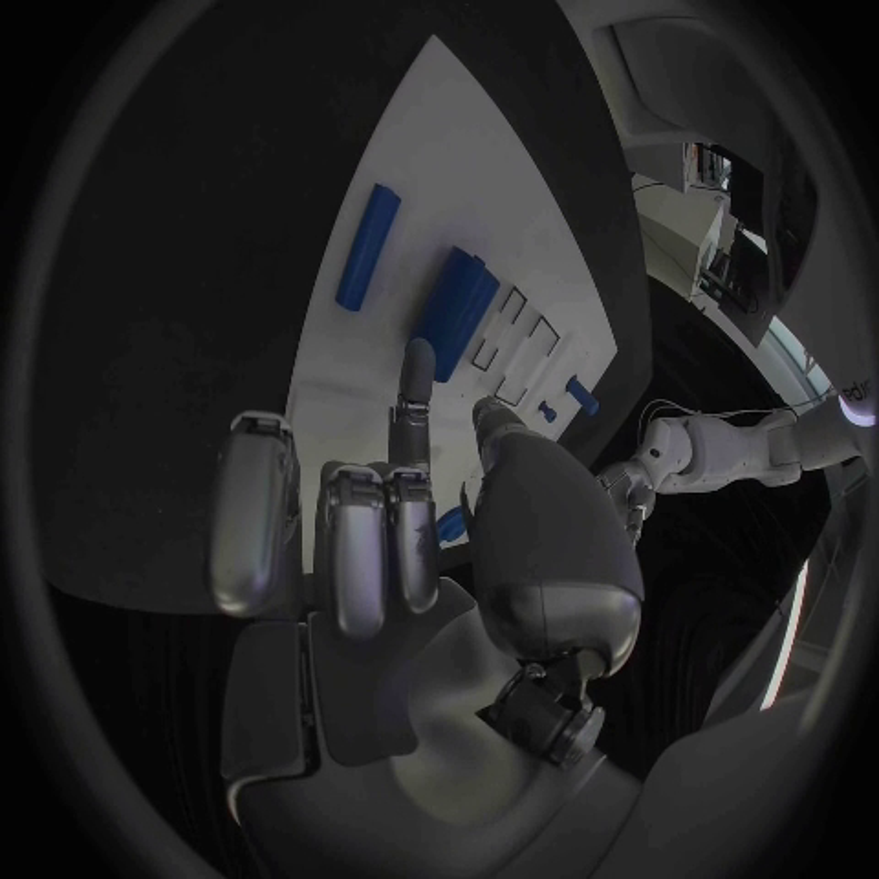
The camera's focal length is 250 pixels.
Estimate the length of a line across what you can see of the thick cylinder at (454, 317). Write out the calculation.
Actual size ≈ 3.1 cm
Edges: (424, 303), (475, 328)
Size in the image = sqrt((475 - 424)^2 + (328 - 303)^2) = 57 px
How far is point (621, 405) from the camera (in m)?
0.47
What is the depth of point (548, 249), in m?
0.16
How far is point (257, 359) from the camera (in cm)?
11.8
